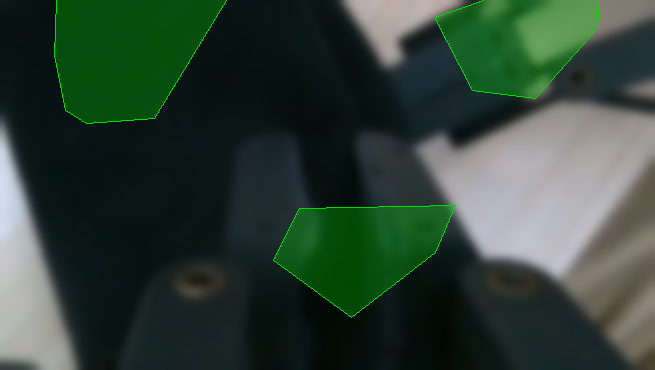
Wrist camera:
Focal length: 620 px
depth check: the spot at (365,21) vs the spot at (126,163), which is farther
spot at (365,21)
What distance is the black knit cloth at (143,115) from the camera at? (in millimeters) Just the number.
97
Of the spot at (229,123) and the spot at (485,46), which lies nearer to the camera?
spot at (229,123)
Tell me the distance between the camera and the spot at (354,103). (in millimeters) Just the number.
110
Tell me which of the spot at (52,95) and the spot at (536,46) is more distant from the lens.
spot at (536,46)
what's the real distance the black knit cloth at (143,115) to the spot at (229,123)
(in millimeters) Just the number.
14
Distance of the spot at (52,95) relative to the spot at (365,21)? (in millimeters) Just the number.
90
